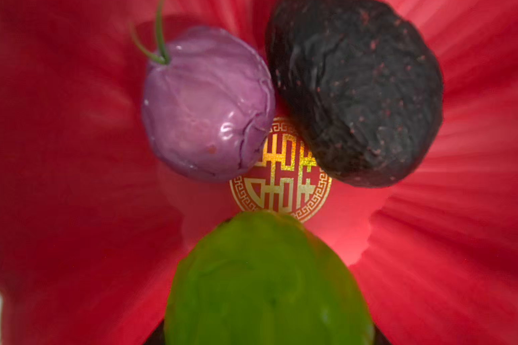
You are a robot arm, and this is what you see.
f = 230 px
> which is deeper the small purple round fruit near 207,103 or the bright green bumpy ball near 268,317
Farther: the small purple round fruit
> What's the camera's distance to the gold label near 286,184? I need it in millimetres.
About 133mm from the camera.
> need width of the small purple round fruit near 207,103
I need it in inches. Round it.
About 2in, judging by the image.
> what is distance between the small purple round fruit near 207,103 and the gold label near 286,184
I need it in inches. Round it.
That's roughly 3in.
